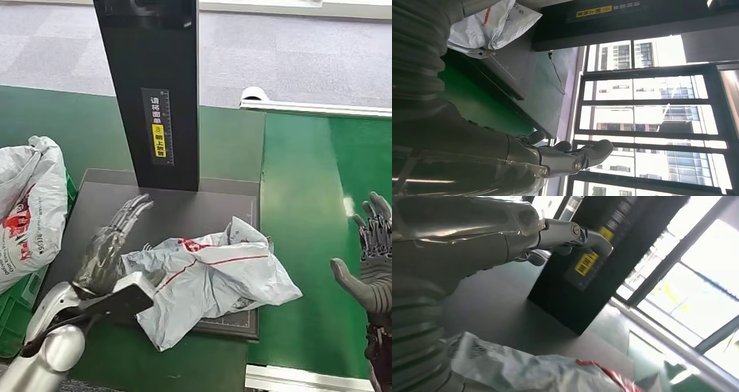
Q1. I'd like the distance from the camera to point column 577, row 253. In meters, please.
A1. That's 0.279 m.

